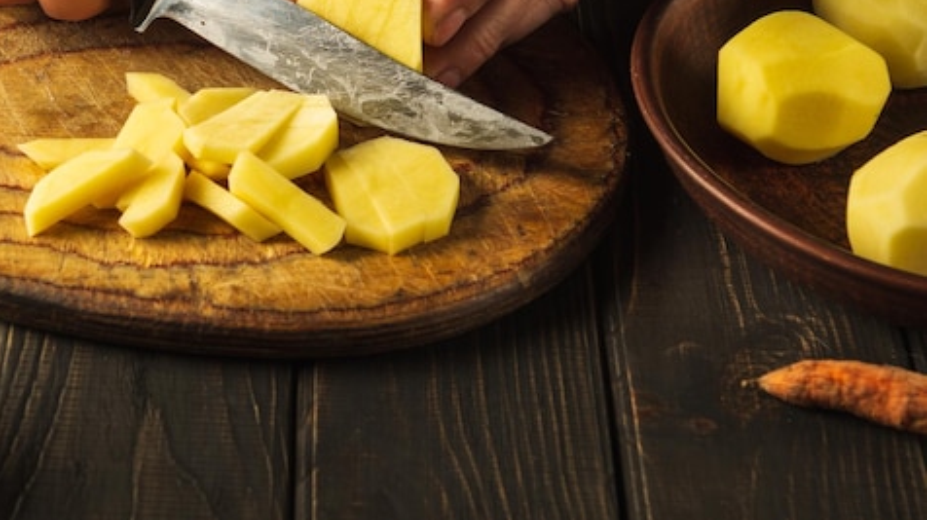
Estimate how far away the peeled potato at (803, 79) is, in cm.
117.1
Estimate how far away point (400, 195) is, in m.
1.130
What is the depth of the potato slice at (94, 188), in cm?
111.5
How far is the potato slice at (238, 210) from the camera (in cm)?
112.3
